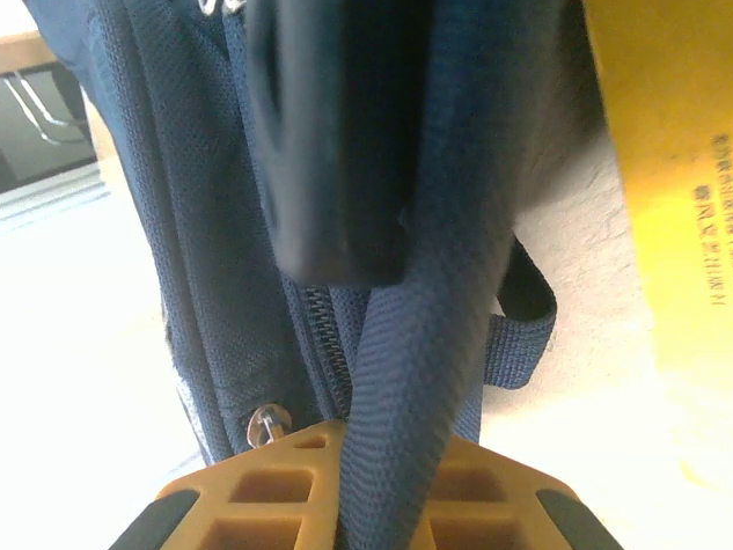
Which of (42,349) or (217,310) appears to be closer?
(217,310)

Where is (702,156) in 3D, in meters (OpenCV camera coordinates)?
(0.066, -0.023, 0.089)

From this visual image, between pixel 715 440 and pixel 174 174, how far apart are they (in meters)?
0.142

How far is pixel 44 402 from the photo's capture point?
2.092 ft

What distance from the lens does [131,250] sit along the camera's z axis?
2.419ft

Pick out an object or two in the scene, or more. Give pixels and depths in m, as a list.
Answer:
- navy webbing strap (425, 346): 0.052 m

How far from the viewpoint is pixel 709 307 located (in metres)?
0.100

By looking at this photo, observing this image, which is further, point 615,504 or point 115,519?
point 115,519

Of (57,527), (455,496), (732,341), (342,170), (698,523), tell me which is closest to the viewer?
(342,170)

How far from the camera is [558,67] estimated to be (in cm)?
11.4

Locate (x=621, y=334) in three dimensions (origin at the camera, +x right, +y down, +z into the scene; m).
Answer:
(0.078, 0.018, 0.139)

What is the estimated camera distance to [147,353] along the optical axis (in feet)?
2.333

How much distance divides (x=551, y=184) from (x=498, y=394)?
0.105m

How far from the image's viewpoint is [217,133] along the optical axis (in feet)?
0.312

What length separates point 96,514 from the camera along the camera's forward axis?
2.076ft

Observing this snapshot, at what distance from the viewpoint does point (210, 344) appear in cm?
10.2

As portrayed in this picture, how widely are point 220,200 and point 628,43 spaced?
0.291 feet

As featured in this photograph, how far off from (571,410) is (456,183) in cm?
15.4
